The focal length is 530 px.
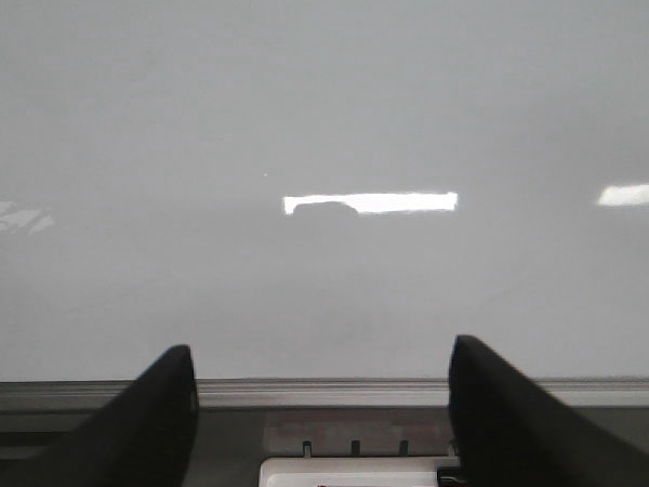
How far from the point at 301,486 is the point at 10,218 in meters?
0.297

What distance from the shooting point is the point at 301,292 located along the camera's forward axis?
333 mm

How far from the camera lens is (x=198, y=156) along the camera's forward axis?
326mm

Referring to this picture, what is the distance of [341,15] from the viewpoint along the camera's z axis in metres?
0.317

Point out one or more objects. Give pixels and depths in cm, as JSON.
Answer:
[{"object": "tray", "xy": [299, 479], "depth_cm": 44.1}]

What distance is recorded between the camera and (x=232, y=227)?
0.329 meters

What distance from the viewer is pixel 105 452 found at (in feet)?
0.243

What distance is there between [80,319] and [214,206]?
0.363 ft

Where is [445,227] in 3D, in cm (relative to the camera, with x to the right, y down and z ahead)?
(7.5, -1.0, 32.8)

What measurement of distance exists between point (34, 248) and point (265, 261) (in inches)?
5.66

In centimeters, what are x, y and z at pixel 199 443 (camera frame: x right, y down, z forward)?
(-10.0, 16.0, 43.2)

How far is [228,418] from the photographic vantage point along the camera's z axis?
34.4 centimetres

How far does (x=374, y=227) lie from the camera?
32.8 cm

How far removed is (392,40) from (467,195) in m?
0.104

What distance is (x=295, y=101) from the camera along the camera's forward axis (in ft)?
1.057
